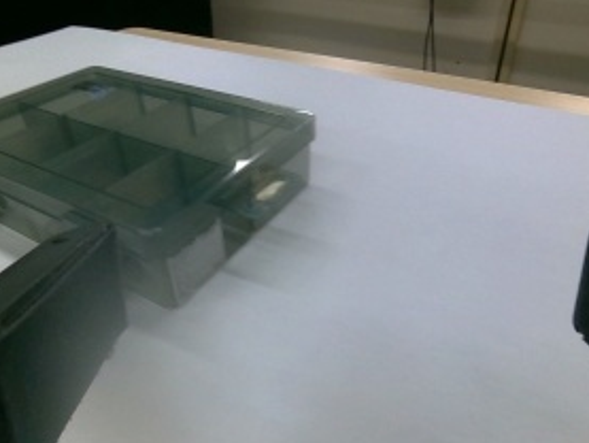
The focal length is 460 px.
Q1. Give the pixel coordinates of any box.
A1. [120, 145]

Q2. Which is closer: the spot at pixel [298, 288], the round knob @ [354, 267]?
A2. I can't tell, because I don't see any round knob.

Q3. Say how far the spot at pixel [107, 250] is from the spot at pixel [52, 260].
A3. 1.2 centimetres

